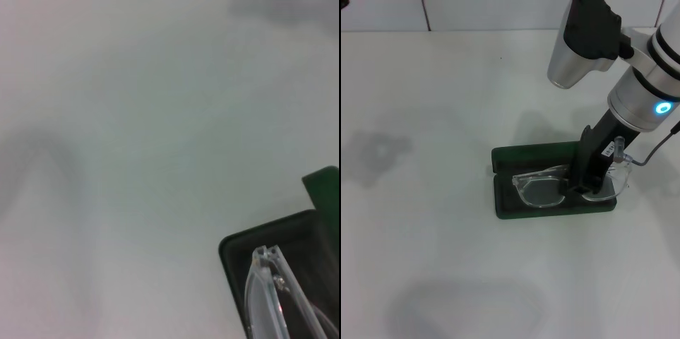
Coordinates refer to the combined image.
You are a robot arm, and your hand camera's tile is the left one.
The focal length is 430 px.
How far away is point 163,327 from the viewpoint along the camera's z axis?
23.8 cm

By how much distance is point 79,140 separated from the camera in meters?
0.294

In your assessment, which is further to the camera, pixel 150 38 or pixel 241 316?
pixel 150 38

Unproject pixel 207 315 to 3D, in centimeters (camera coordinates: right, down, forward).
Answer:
(2.1, 8.1, 23.6)

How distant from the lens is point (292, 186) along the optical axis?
0.257 meters

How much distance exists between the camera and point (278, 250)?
23.2cm

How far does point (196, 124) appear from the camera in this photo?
0.285m

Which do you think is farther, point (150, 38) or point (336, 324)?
point (150, 38)

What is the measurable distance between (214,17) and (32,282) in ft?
0.728

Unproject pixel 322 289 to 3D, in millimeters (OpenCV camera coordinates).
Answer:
(79, 62, 221)

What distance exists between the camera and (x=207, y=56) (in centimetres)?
30.6

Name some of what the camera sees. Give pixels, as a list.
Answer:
- glasses [267,297]

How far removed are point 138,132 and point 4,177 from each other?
94 millimetres

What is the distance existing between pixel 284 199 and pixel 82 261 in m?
0.127

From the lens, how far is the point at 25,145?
11.81 inches

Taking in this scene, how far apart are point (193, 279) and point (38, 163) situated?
13.1 cm

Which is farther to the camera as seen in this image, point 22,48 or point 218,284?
point 22,48

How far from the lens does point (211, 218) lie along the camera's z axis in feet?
0.844
